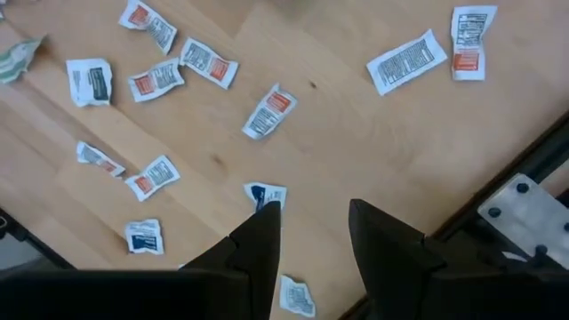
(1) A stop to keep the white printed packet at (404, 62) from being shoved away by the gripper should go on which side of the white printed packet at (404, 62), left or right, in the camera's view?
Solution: Right.
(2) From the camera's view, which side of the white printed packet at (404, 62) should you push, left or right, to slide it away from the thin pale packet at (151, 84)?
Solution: Left.
